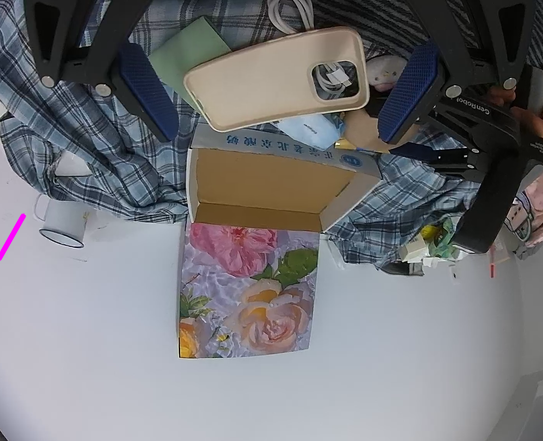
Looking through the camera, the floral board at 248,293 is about 18.1 in away.
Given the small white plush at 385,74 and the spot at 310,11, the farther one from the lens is the small white plush at 385,74.
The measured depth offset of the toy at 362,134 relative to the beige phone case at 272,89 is 1.4 in.
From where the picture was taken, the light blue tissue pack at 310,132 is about 8.3 in away.
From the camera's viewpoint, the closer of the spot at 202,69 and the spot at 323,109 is the spot at 202,69.
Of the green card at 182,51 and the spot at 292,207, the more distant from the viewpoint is the spot at 292,207.
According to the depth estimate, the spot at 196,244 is 16.8 in from the camera.
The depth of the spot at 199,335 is 16.1 in.
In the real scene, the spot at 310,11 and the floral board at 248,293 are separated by 18.0 in, point to point.
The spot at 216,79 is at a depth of 6.7 in.
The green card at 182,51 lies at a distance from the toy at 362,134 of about 7.2 in.
